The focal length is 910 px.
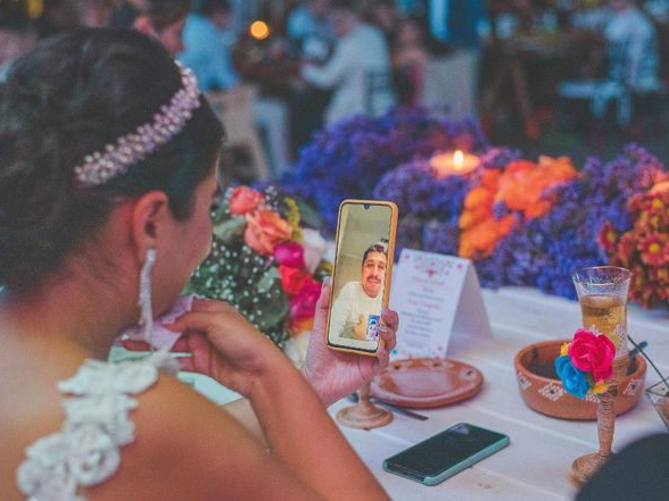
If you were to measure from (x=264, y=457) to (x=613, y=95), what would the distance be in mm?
8166

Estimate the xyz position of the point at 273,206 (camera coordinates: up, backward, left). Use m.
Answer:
(0.10, -2.08, 0.14)

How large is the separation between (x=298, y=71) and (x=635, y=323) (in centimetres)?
553

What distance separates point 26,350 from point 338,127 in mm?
1924

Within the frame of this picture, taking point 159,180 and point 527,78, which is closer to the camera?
point 159,180

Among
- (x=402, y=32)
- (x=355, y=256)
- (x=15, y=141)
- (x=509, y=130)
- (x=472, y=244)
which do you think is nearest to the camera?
(x=15, y=141)

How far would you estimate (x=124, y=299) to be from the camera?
1100mm

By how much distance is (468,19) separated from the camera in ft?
22.7

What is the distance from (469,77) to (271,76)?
5.14ft

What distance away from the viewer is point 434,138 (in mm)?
2849

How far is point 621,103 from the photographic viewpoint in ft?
28.5

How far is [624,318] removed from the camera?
1423 mm

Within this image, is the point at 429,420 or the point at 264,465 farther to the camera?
the point at 429,420

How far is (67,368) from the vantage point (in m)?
1.02

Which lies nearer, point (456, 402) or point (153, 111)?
point (153, 111)

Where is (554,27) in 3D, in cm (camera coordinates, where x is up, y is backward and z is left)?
(267, -1087, -263)

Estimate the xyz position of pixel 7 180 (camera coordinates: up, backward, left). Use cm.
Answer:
(8, -99, 36)

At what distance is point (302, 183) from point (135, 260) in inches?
70.0

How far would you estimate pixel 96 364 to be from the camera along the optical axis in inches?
40.3

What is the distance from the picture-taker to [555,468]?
1469 millimetres

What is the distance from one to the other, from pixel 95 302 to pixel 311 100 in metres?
6.46

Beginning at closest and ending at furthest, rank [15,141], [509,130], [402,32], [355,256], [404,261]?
[15,141], [355,256], [404,261], [402,32], [509,130]

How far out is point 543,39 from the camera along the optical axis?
9.21m
